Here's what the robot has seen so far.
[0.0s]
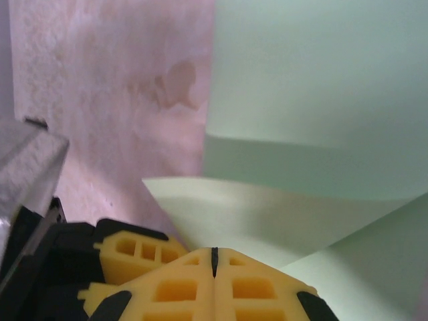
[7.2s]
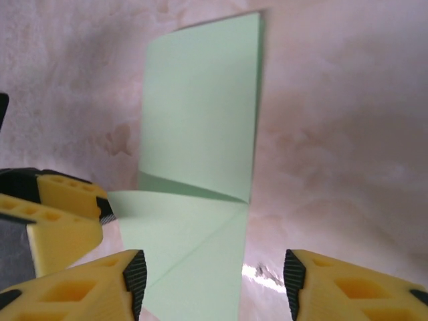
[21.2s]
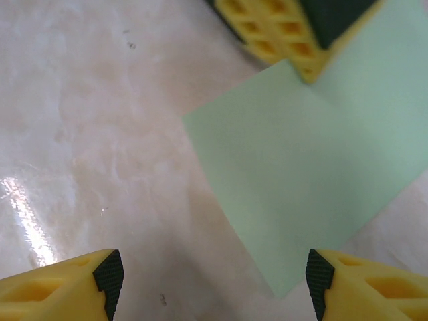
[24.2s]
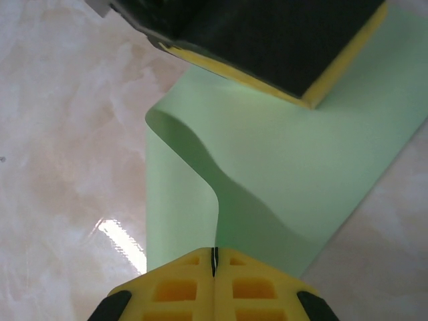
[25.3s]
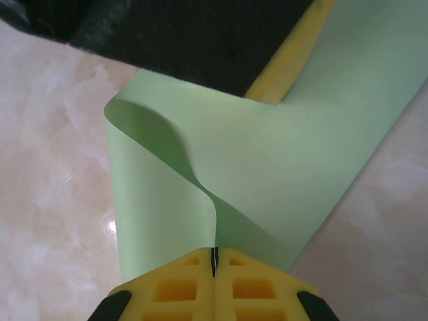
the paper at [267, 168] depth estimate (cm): 10
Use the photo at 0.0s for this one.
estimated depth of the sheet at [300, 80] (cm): 10
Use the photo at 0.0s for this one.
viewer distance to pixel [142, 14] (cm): 17
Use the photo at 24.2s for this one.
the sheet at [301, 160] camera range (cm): 11
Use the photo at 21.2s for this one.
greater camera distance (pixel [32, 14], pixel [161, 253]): pixel [32, 14]
